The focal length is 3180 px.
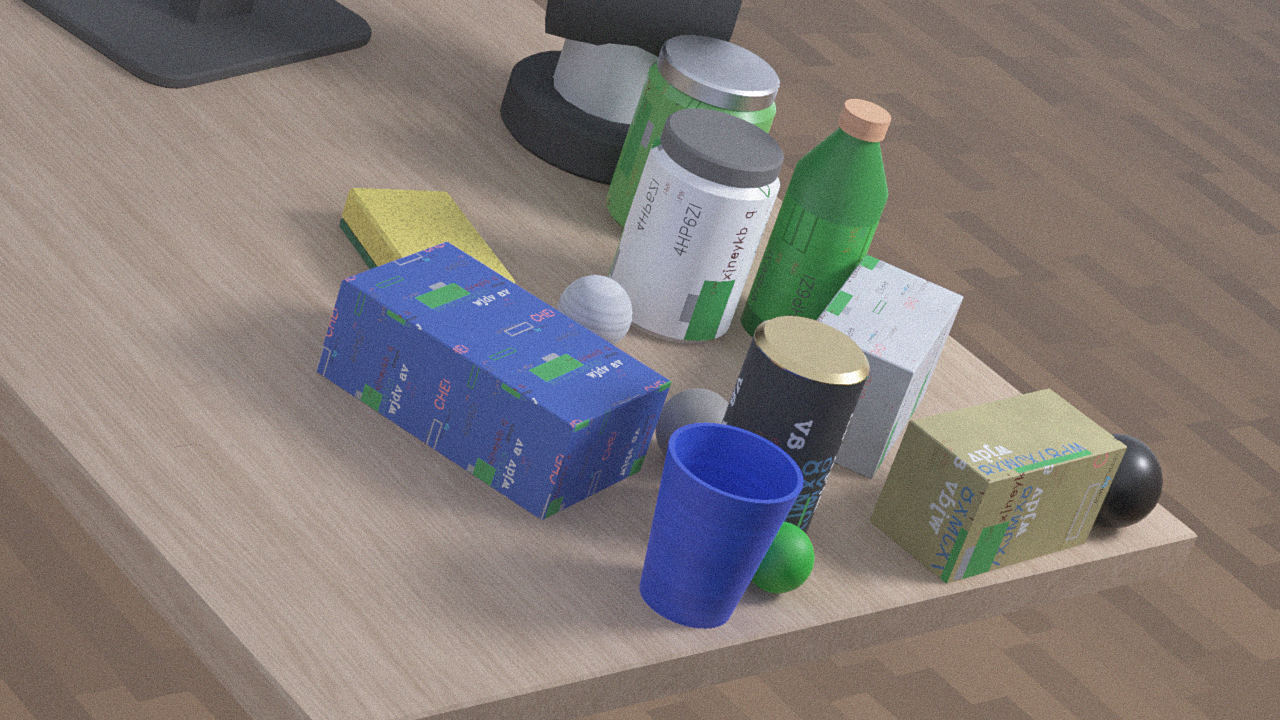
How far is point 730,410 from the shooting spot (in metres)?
1.747

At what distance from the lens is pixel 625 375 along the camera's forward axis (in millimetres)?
1767

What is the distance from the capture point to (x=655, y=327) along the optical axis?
6.375 feet

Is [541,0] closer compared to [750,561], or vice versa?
[750,561]

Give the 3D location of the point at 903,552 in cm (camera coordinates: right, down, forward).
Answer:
(15.1, 11.0, 181.8)

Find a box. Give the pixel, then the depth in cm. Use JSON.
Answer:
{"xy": [492, 378], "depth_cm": 172.3}

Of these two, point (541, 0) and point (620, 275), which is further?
point (541, 0)

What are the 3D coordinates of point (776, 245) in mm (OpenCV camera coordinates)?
(84, -71, 1967)

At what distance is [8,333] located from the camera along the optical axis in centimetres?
173.1

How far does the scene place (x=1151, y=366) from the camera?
3789mm

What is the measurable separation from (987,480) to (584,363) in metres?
0.234

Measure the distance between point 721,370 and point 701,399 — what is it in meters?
0.140

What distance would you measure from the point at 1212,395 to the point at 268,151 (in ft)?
6.527

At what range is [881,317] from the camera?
189.3 centimetres

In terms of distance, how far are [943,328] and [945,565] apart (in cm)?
17.5

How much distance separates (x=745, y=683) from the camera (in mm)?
2940

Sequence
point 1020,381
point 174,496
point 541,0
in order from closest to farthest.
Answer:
point 174,496, point 1020,381, point 541,0

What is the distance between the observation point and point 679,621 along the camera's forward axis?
66.19 inches
